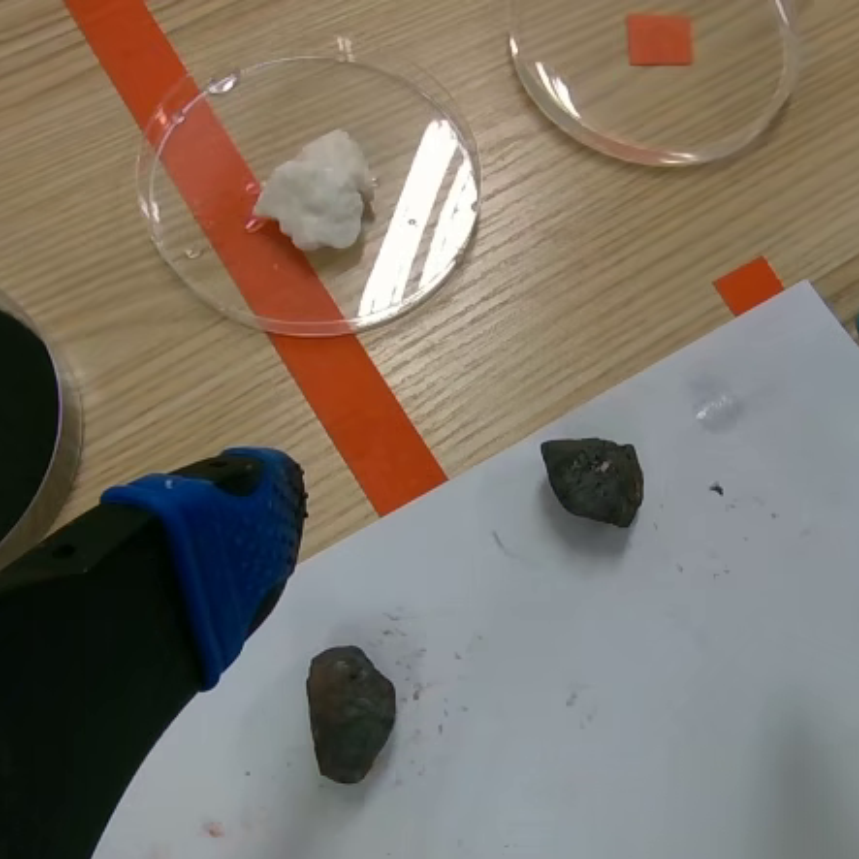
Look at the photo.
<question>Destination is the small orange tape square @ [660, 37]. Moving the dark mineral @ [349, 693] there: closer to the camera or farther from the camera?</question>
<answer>farther</answer>
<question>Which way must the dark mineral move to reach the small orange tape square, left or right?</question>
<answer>right</answer>
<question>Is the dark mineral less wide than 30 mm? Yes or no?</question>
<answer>yes</answer>
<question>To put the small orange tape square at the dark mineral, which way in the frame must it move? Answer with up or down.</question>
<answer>down</answer>
